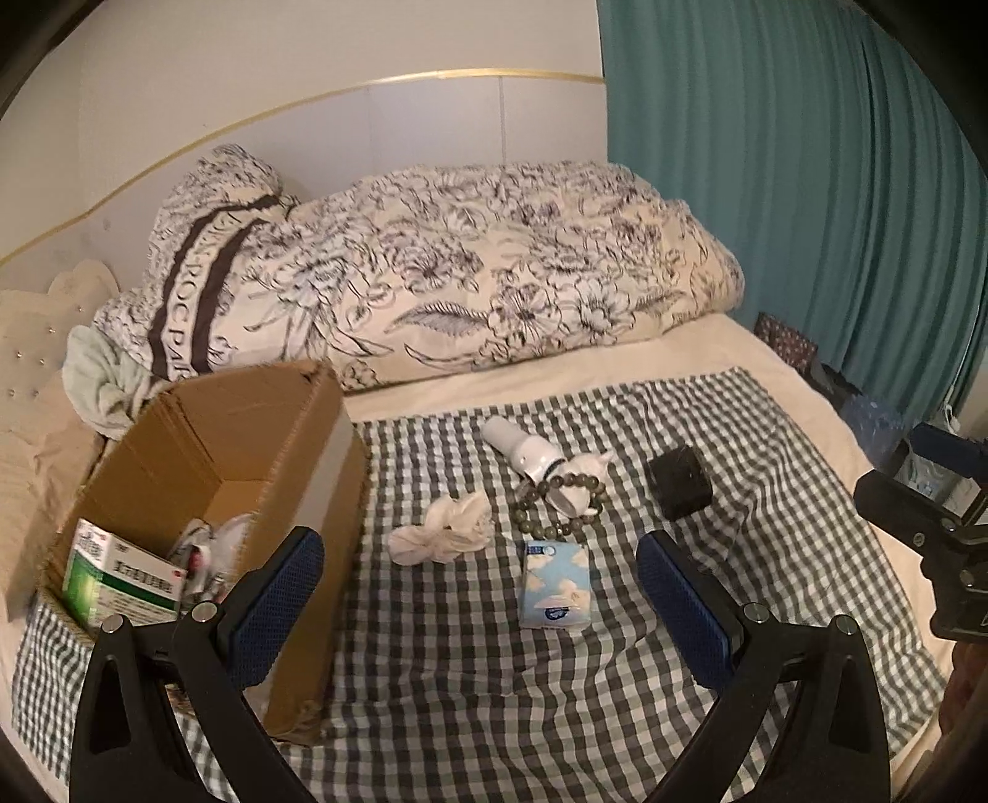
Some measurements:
Can you work out the 3D position of the white rag relative to the camera? Please use x right, y down, z forward and give the numbers in centimetres.
(-3.0, 8.7, 30.2)
